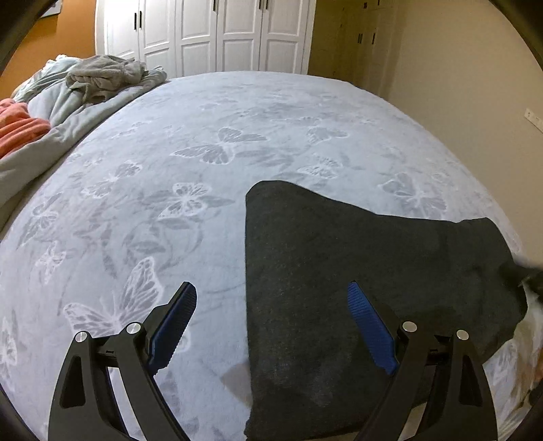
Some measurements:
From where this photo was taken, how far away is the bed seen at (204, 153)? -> 12.2 inches
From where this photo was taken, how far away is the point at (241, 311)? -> 6.0 inches
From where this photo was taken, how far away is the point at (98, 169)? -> 11.2 inches
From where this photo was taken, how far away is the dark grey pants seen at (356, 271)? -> 6.7 inches
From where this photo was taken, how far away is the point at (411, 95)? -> 64.1 inches
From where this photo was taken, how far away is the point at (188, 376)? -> 4.4 inches
